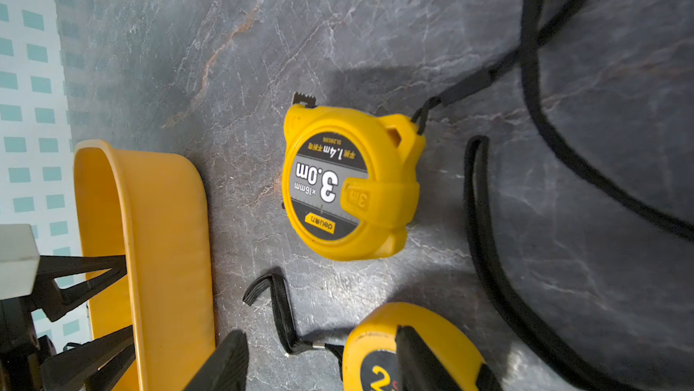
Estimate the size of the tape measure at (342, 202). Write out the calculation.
Actual size: about 5.5 cm
Opposite edges: (331, 258), (361, 112)
Size in the image = sqrt((361 - 331)^2 + (258 - 112)^2) = 149 px
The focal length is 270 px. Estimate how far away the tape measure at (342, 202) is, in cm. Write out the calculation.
Depth = focal length * actual size / size in the image = 270 * 5.5 / 149 = 10.0 cm
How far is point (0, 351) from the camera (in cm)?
17.7
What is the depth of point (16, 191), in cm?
57.7
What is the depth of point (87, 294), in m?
0.253
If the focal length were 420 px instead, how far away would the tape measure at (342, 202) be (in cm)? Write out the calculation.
Depth = focal length * actual size / size in the image = 420 * 5.5 / 149 = 15.5 cm
